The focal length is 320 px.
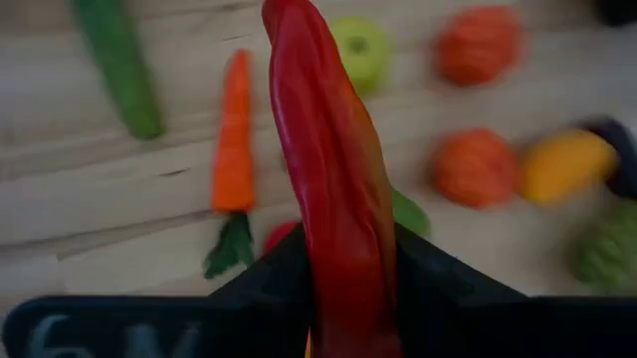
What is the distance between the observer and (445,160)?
303 millimetres

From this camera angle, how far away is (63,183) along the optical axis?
264mm

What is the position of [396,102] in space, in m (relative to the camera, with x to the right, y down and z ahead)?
(0.078, -0.081, 0.330)

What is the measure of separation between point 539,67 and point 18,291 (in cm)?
55.6

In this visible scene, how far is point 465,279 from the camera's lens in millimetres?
66

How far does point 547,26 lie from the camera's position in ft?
1.214

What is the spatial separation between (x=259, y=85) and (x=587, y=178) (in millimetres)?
348

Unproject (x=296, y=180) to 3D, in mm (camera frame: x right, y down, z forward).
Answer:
(-6, 0, 84)

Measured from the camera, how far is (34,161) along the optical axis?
0.259 m

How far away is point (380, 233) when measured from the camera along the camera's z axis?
0.082 m

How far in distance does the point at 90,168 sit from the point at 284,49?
10.28 inches

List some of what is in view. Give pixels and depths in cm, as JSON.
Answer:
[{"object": "red pepper", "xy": [333, 189], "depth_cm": 8.2}, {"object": "table", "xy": [100, 189], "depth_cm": 27.0}]

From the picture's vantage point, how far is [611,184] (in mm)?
388

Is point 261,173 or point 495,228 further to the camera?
point 495,228

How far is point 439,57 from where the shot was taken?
323 mm

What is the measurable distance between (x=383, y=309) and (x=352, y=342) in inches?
0.48

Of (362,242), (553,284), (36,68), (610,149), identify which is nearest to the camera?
(362,242)

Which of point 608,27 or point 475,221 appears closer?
point 475,221
